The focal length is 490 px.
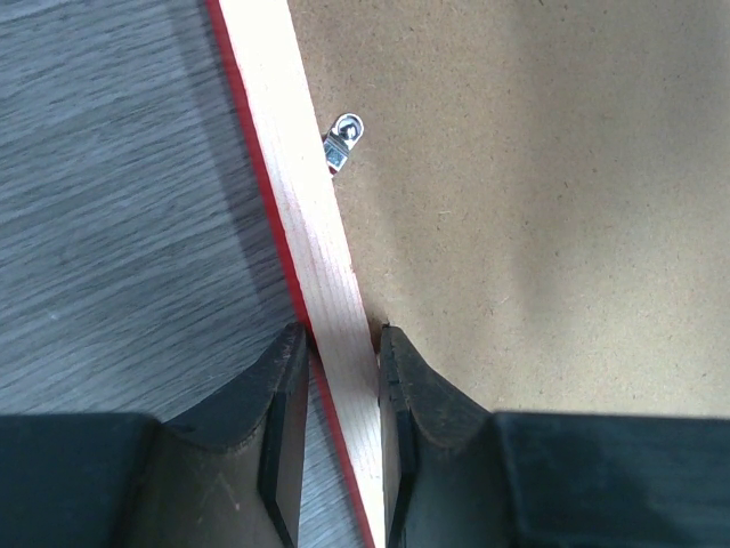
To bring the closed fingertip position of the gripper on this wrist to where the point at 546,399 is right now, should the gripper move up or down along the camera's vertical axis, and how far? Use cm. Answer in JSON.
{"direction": "down", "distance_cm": 2.7}

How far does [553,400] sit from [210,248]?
5.30 inches

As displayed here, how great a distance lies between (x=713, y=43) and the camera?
17.8cm

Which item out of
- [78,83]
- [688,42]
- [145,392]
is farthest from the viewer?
[688,42]

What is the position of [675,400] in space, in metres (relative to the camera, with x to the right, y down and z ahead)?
(0.131, 0.053, 0.210)

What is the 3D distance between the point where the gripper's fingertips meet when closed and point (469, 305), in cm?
4.4

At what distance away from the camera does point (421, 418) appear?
0.261 ft

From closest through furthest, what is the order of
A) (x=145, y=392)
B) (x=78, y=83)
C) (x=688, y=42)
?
(x=78, y=83) → (x=145, y=392) → (x=688, y=42)

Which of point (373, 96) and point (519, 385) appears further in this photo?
point (519, 385)

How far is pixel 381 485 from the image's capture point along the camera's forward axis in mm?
155

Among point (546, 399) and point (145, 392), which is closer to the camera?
point (145, 392)

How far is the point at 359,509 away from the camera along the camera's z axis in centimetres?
16.1

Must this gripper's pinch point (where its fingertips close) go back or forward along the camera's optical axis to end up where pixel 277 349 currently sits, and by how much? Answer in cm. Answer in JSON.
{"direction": "back", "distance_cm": 2.9}

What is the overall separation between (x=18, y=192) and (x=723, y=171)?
0.771ft

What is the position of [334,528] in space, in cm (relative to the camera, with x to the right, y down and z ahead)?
(-1.1, 8.8, 16.8)

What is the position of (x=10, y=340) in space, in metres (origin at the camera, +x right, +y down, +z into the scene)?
(-0.089, 0.017, 0.120)

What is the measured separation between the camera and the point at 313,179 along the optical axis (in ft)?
0.442

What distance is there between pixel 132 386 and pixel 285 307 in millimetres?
47

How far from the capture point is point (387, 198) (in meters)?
0.146

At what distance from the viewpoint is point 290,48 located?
0.128 m

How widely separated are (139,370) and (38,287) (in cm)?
3.3

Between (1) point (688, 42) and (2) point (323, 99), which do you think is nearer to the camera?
(2) point (323, 99)

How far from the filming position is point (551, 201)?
6.51 inches

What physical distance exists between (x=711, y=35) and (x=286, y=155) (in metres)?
0.160

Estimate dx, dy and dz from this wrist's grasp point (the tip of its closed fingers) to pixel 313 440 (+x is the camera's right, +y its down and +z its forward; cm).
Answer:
(-0.9, 3.4, 0.7)

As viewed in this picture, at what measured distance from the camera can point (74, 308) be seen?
0.124 m

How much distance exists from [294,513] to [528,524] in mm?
93
